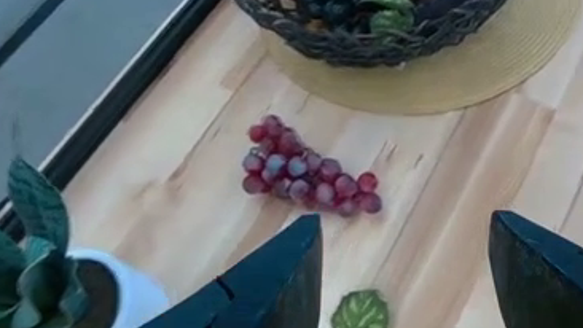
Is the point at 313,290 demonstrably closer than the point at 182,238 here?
Yes

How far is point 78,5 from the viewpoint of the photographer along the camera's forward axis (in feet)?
6.440

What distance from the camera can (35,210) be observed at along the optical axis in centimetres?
35.3

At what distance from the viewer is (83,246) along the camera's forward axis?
1.723 ft

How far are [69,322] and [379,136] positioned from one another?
30.0 cm

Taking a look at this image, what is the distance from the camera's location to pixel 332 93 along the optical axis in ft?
1.748

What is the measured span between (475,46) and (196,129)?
0.304 metres

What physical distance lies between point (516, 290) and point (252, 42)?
53.5 cm

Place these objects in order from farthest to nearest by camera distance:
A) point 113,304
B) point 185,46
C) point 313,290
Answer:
point 185,46 → point 113,304 → point 313,290

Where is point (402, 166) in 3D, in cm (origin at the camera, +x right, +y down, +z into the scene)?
(10.5, 0.2, 48.0)

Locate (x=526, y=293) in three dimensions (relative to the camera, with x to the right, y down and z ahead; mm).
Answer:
(40, 22, 84)

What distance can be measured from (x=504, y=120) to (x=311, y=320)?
436mm

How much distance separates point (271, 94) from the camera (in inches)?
21.76

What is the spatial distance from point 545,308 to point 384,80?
0.464 meters

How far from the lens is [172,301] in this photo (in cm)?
47.7

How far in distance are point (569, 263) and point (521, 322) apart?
1.7 centimetres

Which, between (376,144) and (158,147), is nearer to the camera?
(376,144)

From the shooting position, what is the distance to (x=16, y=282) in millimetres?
353

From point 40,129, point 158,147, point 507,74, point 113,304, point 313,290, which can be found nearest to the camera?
point 313,290

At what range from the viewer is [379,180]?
47.9cm

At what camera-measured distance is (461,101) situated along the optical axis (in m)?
0.493

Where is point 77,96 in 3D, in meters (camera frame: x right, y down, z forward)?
(-0.689, -0.223, 1.767)
